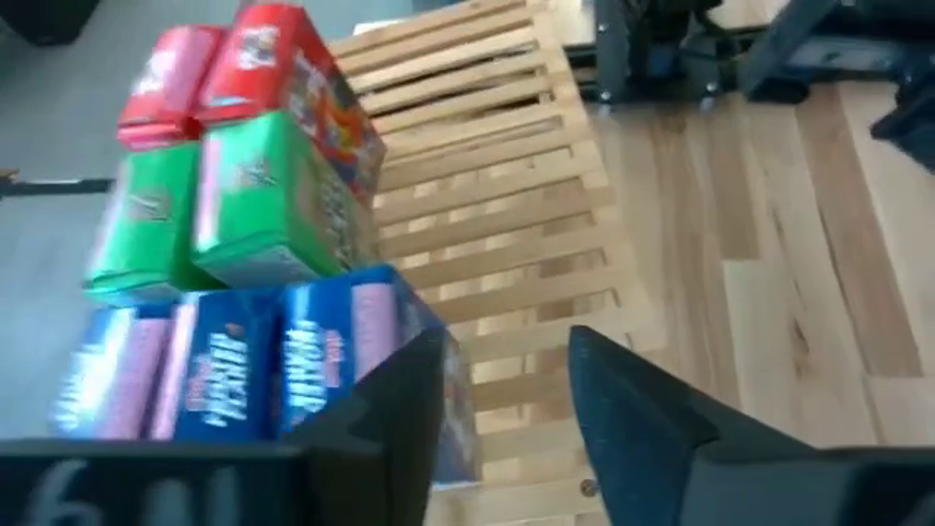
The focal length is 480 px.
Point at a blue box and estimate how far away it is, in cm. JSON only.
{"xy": [215, 386], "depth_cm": 15.5}
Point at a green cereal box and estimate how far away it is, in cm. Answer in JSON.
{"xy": [284, 228], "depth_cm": 18.6}
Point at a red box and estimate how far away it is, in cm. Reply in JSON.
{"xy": [157, 124], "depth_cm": 23.1}
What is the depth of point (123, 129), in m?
0.237
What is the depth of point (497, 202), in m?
0.308
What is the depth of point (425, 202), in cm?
31.8
